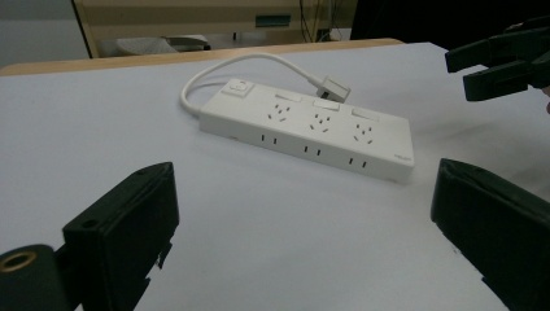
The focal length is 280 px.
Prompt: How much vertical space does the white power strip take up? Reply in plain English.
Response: Its top is 2.7 centimetres up.

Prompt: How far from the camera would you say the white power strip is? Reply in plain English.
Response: 27.4 centimetres from the camera.

